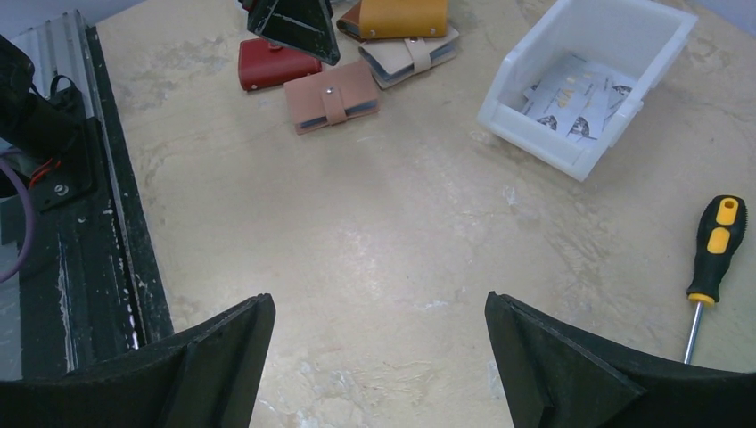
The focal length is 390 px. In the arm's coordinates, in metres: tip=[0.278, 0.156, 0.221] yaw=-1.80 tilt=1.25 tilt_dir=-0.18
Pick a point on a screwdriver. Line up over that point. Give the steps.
Screwdriver: at (712, 250)
Going straight down, the gripper lands at: (413, 380)
Gap right in the picture ≈ 0.254 m
Gap up in the picture ≈ 0.090 m
Picture right, in the arm's axes = (cos(yaw), sin(yaw)) = (cos(-1.80), sin(-1.80)) = (-0.227, -0.974)
Picture up, in the arm's axes = (-sin(yaw), cos(yaw)) = (0.974, -0.227)
Move = gap right × picture right + gap up × picture up = 0.254 × (-0.227, -0.974) + 0.090 × (0.974, -0.227) = (0.030, -0.268) m
Goal = tip + move = (0.278, 0.156) + (0.030, -0.268) = (0.308, -0.112) m
Length of the move = √(0.030² + (-0.268)²) = 0.270 m
Already lined up (within 0.02 m)? 0.270 ≥ 0.02, so no
